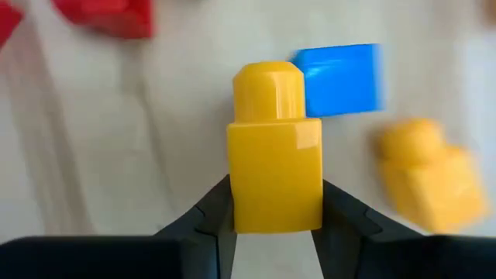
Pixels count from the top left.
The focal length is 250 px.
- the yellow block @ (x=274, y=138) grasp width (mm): 31
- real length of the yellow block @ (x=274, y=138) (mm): 58
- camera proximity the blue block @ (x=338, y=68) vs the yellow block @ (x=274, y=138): yellow block
